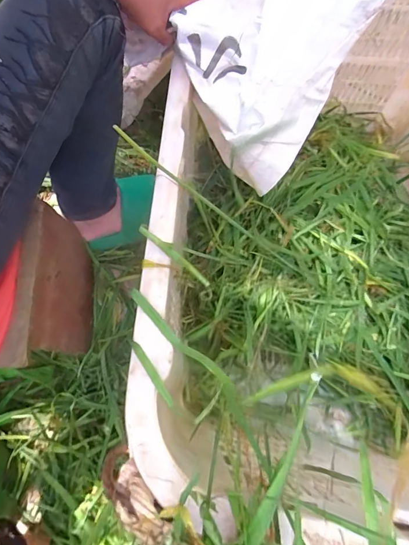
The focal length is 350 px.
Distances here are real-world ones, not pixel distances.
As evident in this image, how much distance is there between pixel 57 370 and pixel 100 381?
0.276ft

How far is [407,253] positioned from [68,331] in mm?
554

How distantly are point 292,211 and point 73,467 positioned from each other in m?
0.487

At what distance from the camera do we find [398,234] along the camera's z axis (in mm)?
650

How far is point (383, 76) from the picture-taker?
661 millimetres

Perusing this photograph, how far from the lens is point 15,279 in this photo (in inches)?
16.08

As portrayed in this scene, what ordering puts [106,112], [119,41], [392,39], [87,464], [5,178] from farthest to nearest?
[392,39] → [87,464] → [106,112] → [119,41] → [5,178]

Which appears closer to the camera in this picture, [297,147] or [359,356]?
[297,147]

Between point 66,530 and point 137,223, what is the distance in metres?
0.454

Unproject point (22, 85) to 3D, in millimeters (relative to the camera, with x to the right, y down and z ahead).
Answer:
(-163, -167, 265)

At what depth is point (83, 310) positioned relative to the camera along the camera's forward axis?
592mm

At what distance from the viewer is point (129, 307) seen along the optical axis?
0.648 metres

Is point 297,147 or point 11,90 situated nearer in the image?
point 11,90

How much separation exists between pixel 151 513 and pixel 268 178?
0.306 metres

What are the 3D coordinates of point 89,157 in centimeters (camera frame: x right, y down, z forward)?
(-16.2, -16.2, 44.7)

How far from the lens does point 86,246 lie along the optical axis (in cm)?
62.3

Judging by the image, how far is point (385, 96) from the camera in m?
0.750

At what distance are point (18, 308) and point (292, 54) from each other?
0.406m

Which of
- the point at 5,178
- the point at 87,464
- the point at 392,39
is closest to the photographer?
the point at 5,178

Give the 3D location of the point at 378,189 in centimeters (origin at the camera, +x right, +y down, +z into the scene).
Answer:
(28.0, -15.2, 64.4)

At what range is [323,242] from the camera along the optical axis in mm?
554

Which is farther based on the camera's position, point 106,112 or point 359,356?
point 359,356

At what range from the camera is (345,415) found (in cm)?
62.7
